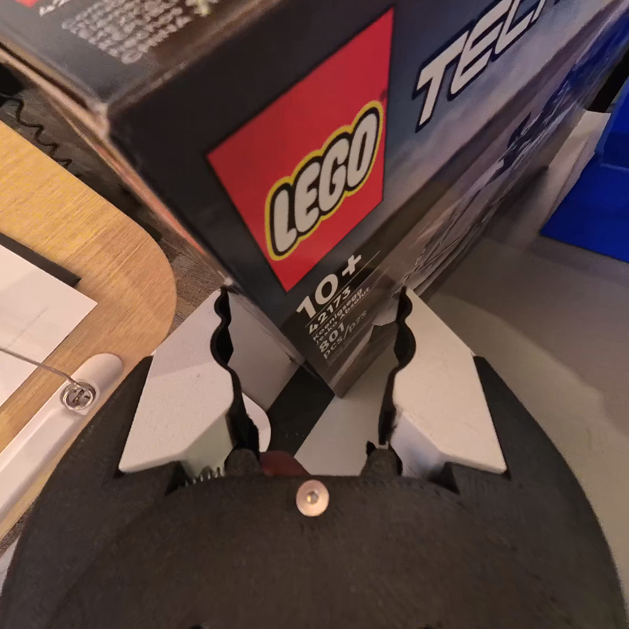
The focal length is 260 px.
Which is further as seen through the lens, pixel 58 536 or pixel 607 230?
pixel 607 230

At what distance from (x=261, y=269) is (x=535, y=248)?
1.120 feet

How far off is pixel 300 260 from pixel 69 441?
132mm

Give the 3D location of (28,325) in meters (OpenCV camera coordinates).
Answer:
(-0.126, 0.005, 0.116)

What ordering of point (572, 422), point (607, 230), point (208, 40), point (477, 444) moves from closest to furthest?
point (208, 40)
point (477, 444)
point (572, 422)
point (607, 230)

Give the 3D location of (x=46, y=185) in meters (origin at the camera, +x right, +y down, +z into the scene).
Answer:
(-0.123, -0.059, 0.122)

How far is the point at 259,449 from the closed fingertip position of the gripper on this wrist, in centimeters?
18.5

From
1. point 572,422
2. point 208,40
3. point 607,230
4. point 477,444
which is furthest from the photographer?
point 607,230

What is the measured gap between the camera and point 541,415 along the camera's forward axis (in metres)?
0.225

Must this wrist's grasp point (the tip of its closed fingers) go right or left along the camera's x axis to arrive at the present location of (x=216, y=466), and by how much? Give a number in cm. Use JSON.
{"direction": "left", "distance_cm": 2.6}

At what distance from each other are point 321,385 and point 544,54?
0.253 m

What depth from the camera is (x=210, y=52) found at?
0.111ft

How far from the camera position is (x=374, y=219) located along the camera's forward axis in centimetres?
8.4

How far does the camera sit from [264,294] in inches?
2.76

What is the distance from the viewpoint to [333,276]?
0.089 m

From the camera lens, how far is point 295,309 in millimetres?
85

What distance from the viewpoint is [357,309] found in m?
0.128

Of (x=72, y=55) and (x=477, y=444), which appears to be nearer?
(x=72, y=55)

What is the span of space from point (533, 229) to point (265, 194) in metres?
0.360

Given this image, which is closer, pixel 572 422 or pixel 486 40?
pixel 486 40

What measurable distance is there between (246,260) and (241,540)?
52 mm

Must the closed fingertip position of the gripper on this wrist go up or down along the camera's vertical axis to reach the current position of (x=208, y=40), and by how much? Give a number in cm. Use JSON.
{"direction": "up", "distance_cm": 2.0}

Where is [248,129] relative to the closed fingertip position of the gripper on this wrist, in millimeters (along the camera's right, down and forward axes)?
(-10, -14, -110)

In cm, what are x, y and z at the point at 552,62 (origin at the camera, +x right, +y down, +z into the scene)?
(9.6, -10.2, 10.7)

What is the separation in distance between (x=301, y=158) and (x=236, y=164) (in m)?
0.014

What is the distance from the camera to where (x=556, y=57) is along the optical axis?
0.347 ft

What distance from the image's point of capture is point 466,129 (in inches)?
3.48
